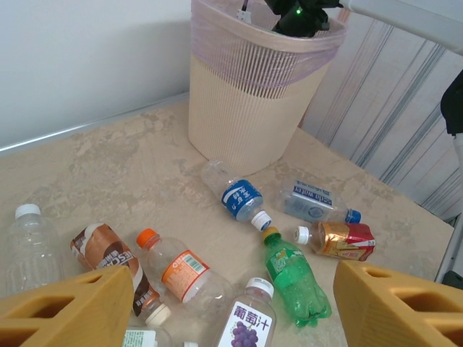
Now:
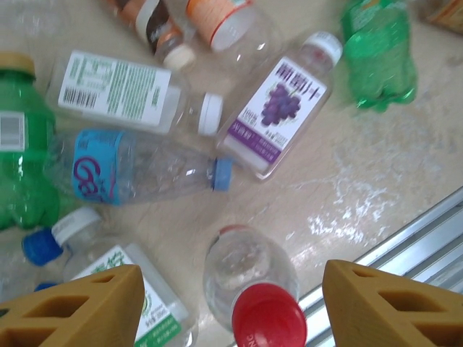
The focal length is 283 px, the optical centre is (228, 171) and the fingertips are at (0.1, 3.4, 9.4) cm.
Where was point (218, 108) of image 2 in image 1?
out of view
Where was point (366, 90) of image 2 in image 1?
[299, 314]
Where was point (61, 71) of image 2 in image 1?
out of view
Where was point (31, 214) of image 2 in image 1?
out of view
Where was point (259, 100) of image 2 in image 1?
[227, 339]
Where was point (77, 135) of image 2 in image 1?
out of view
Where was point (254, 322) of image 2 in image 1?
out of view
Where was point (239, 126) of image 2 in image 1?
out of view
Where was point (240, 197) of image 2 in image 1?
out of view
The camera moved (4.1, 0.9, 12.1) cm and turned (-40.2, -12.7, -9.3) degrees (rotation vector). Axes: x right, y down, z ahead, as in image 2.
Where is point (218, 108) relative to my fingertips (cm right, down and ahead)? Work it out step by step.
Same point in image 1: out of view, so can't triangulate
Depth ≈ 26.1 cm
Right of the camera = (x - centre x) × depth / focal length = (218 - 228) × 26.1 / 283 = -0.9 cm
Down from the camera = (y - centre y) × depth / focal length = (108 - 171) × 26.1 / 283 = -5.8 cm
From the fingertips = (right, down, depth) - fingertips = (-0.9, -5.8, 26.1) - (0.1, 3.4, 9.4) = (-1.0, -9.2, 16.7) cm
Between the fingers? no
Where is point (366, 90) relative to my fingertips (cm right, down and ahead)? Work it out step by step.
Same point in image 1: (299, 314)
Lens distortion: small
Without the rotation = (299, 314) rotated by (40.2, 12.7, 9.3) degrees = (354, 121)
Parallax in y = 121 - 90 = 31 px
Pixels from centre = 121 - 171 = -50 px
Depth = (focal length × move down - pixels from centre × move ahead) / parallax = (283 × 0.9 - (-50) × 12.1) / 31 = (254.7 - (-605)) / 31 = 859.7 / 31 = 27.7 cm
Right of the camera = (x - centre x) × depth / focal length = (366 - 228) × 27.7 / 283 = 13.5 cm
Down from the camera = (y - centre y) × depth / focal length = (90 - 171) × 27.7 / 283 = -7.9 cm
From the fingertips = (right, down, depth) - fingertips = (13.5, -7.9, 27.7) - (0.1, 3.4, 9.4) = (13.4, -11.3, 18.3) cm
Between the fingers? no
